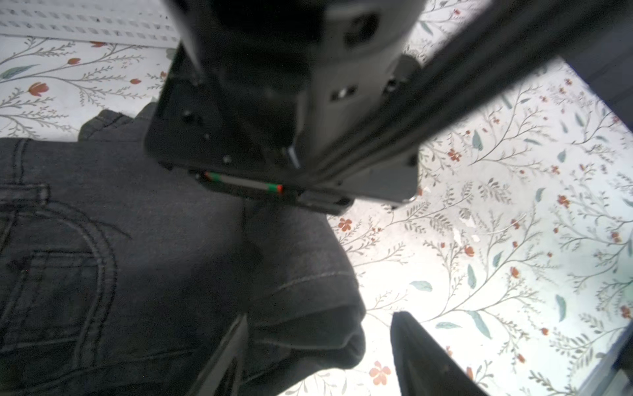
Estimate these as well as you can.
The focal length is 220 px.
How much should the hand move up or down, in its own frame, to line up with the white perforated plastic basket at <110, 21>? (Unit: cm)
Up by 13.6 cm.
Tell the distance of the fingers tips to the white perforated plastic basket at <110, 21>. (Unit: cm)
32.5 cm.
